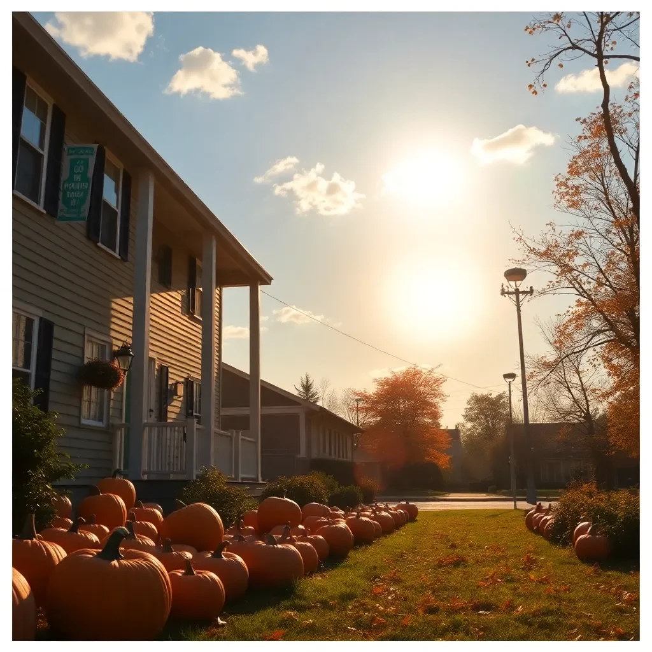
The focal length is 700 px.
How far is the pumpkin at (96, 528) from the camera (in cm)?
631.2
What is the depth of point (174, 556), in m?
5.648
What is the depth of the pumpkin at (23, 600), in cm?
369.1
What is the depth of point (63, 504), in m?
7.355
